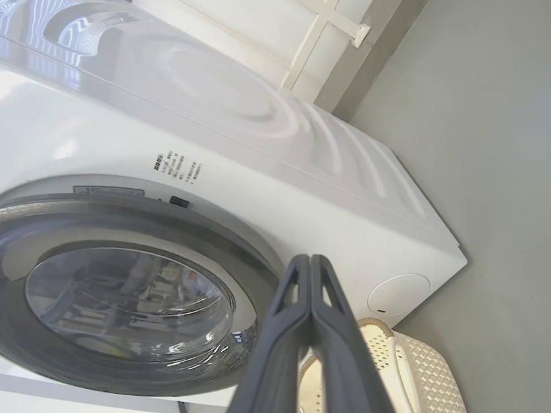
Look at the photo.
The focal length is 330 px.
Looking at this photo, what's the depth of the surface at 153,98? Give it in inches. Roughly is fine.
14 in
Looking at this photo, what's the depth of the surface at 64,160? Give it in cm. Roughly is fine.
33 cm
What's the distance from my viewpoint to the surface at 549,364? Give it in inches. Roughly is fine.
13 in
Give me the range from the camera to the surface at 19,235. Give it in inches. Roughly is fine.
13 in
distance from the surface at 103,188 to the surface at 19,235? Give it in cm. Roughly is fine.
10 cm
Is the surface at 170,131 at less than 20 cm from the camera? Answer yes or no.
no
